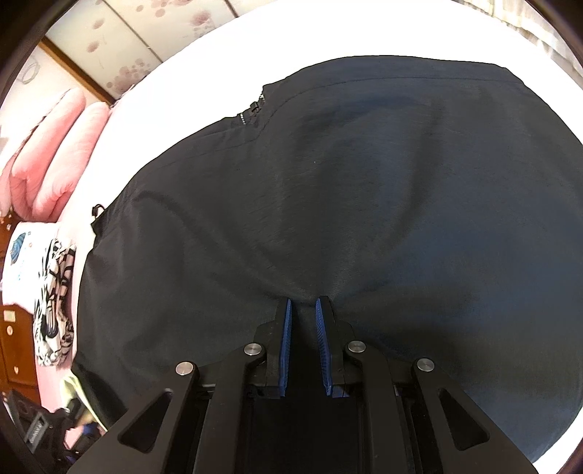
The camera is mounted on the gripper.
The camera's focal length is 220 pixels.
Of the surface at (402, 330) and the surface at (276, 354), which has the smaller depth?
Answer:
surface at (276, 354)
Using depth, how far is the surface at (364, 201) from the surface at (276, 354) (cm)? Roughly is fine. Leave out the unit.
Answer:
11
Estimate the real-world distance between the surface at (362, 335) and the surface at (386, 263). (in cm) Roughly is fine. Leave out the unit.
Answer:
4
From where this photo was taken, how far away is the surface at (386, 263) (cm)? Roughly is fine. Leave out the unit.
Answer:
12
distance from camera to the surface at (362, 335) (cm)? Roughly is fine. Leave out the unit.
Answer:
11
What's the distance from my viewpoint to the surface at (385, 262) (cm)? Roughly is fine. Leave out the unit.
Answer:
12
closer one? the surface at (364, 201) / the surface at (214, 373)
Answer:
surface at (214, 373)
